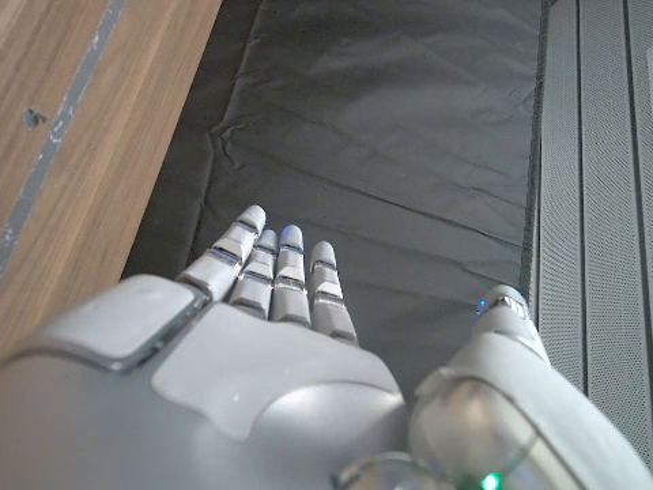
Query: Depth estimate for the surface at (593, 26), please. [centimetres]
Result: 153
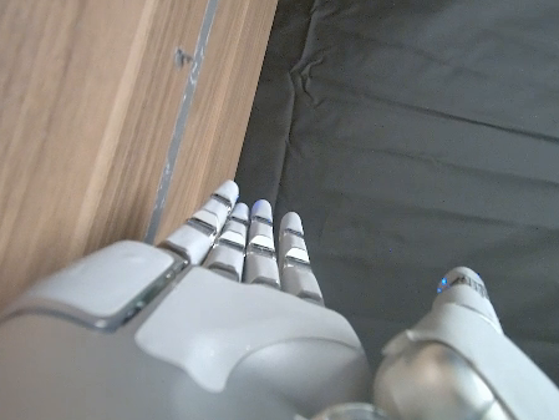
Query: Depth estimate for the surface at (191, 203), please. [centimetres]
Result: 31
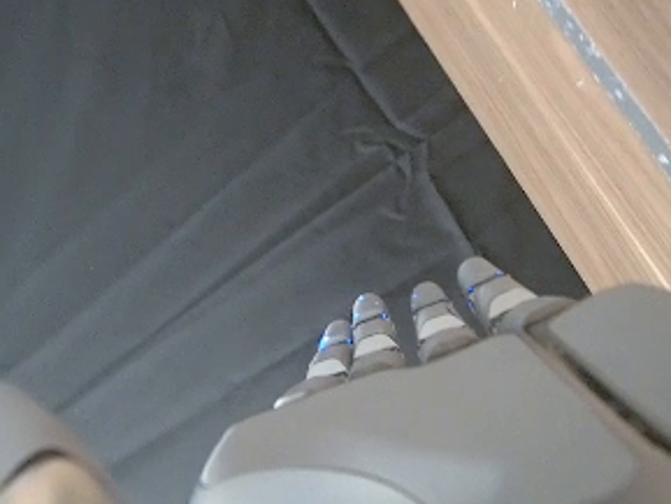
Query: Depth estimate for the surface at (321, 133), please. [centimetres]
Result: 58
